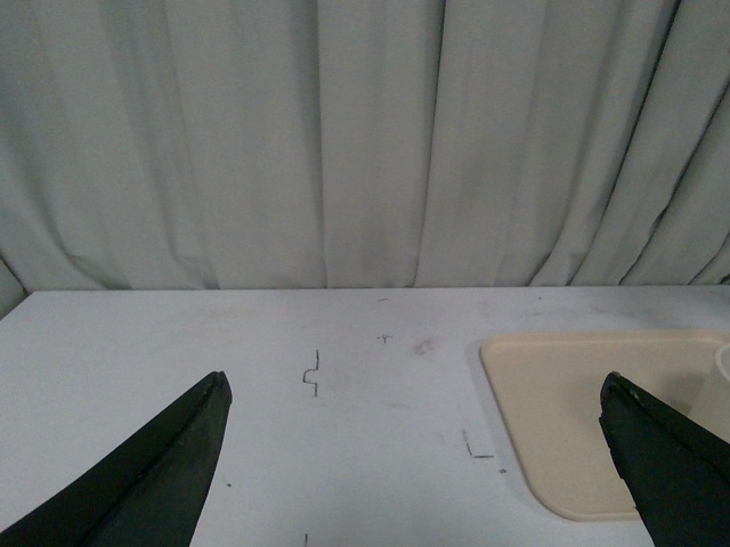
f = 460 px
Q: Which one's nearer, the spot at (496, 286) or the spot at (261, 182)?
A: the spot at (261, 182)
Q: What is the Euclidean distance between the spot at (368, 231) and the spot at (261, 182)?
A: 0.139 m
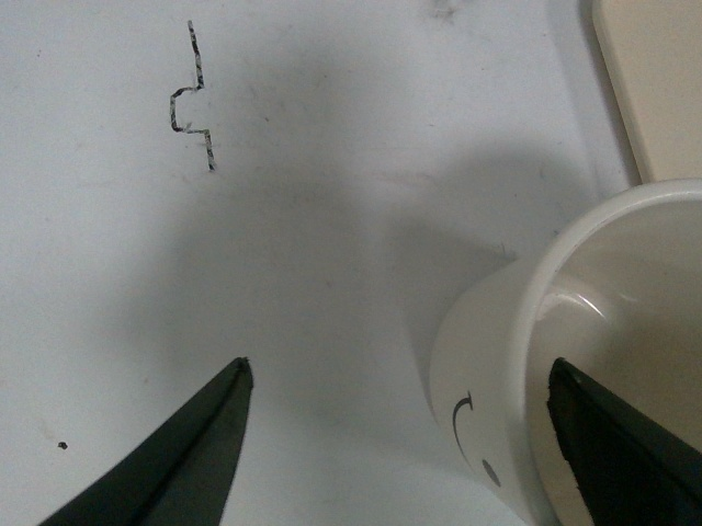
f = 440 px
Q: What is the Euclidean distance between the spot at (426, 300) and the spot at (404, 346)?
A: 0.020 m
